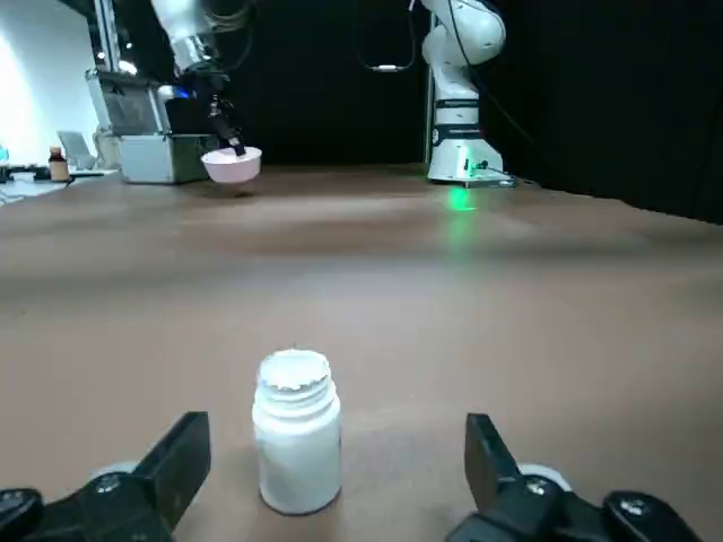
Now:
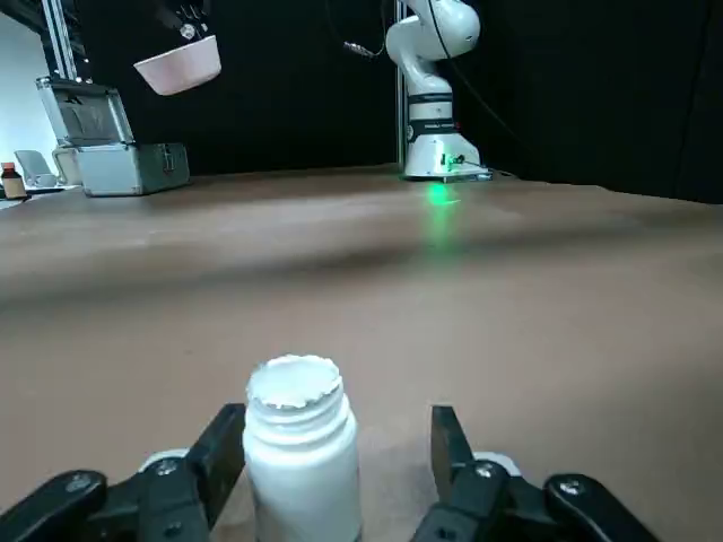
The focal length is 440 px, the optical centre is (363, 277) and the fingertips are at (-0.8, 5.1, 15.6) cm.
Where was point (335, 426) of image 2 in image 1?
[322, 406]
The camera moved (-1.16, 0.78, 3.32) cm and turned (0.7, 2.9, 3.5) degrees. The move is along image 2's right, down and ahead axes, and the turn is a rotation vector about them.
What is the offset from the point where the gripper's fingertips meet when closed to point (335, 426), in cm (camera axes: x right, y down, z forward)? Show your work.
In image 1: (322, 406)
Lens distortion: small
Without the rotation = (322, 406) rotated by (-0.7, -2.9, -3.5) degrees = (307, 416)
Parallax in x = 307 - 335 = -28 px
Pixels from centre = 307 - 363 = -56 px
Depth = (focal length * move right - pixels from centre * move ahead) / parallax = (440 * (-1.16) - (-56) * 3.32) / (-28) = (-510.4 - (-185.92)) / (-28) = -324.48 / (-28) = 11.6 cm
Right of the camera = (x - centre x) * depth / focal length = (335 - 363) * 11.6 / 440 = -0.7 cm
Down from the camera = (y - centre y) * depth / focal length = (426 - 277) * 11.6 / 440 = 3.9 cm
From the fingertips = (right, down, depth) - fingertips = (-0.7, 3.9, 11.6) - (-0.8, 5.1, 15.6) = (0.1, -1.2, -4.0) cm
Would the fingertips close on that exact spot? maybe
